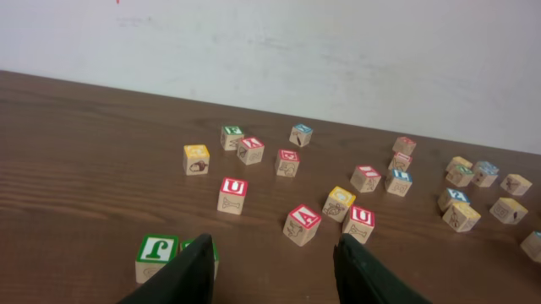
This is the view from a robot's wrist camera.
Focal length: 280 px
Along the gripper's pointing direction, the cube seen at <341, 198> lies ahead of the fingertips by 22.4 cm.
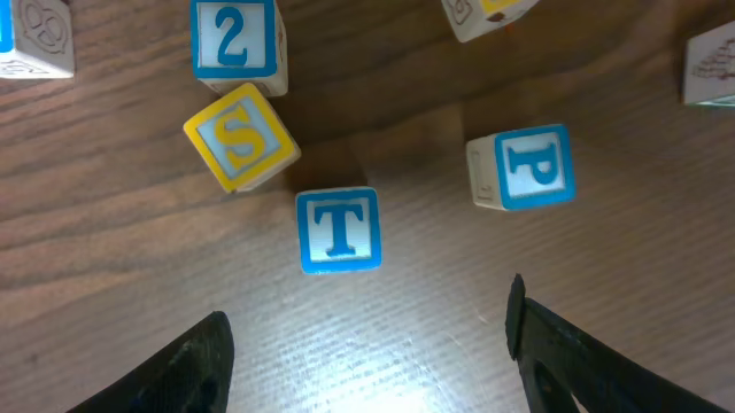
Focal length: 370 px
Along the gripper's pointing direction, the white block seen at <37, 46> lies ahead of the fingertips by 7.7 cm.
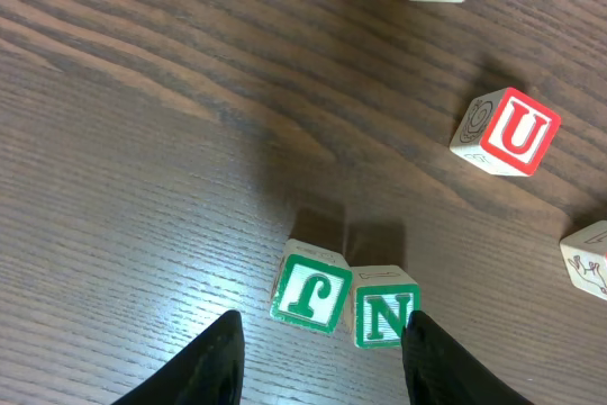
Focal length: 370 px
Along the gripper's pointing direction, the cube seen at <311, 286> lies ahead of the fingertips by 5.5 cm.
